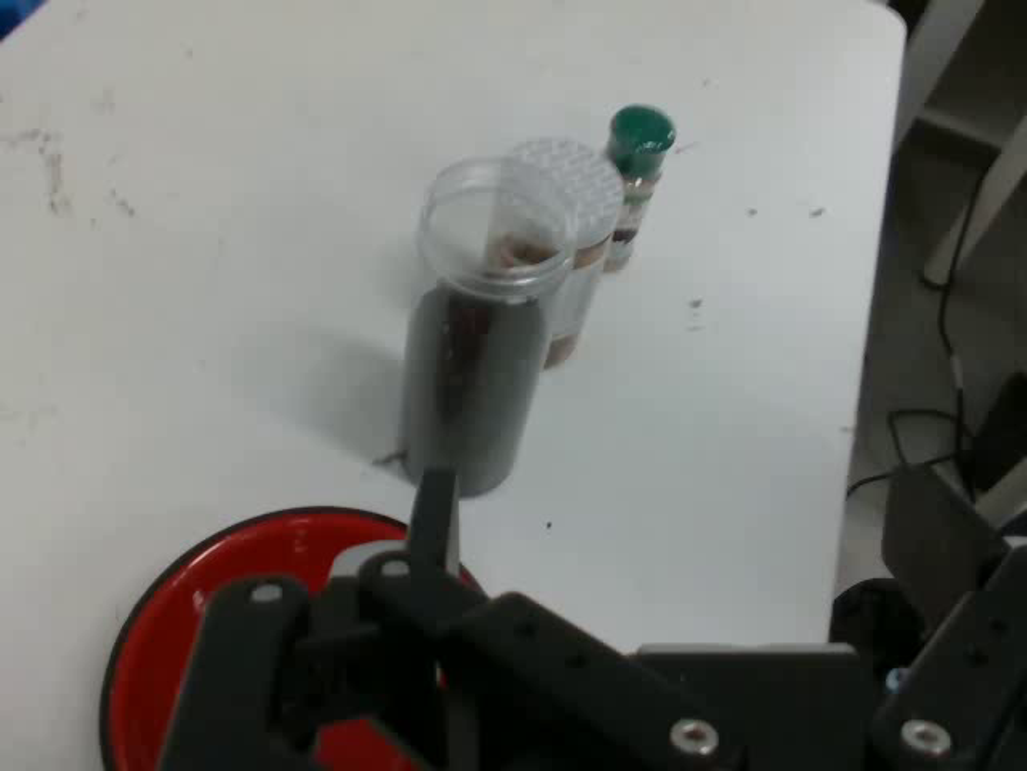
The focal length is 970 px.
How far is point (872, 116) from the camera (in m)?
0.725
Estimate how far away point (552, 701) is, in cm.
10.2
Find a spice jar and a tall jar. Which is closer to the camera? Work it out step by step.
Spice jar: pixel (589, 180), depth ≈ 47.4 cm
Tall jar: pixel (469, 256), depth ≈ 37.5 cm
Depths: 37.5 < 47.4
Closer: tall jar
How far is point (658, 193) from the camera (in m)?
0.647
